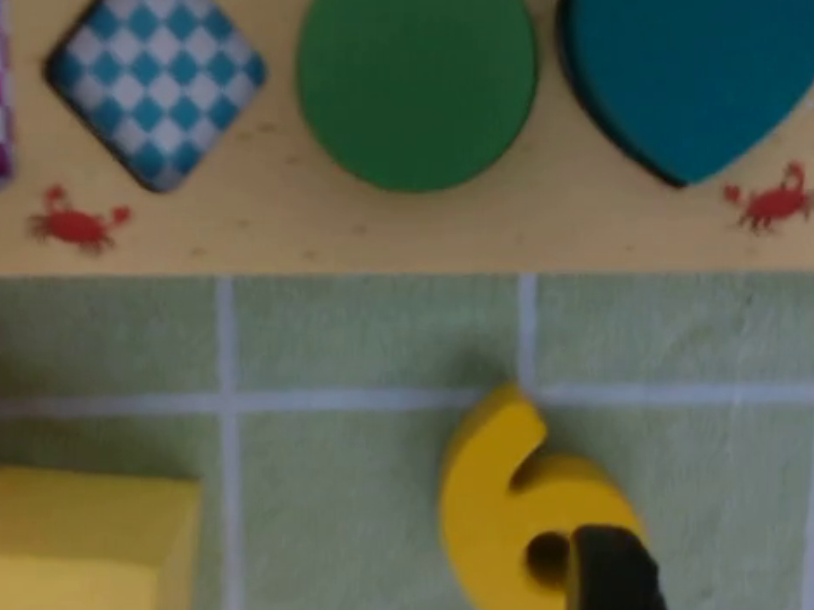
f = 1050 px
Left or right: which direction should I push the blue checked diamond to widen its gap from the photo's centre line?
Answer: Left
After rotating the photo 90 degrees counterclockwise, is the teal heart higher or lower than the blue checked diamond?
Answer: Higher
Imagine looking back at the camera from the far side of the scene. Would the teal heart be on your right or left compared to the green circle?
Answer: Left
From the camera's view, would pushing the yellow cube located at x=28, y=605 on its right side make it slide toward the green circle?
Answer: No
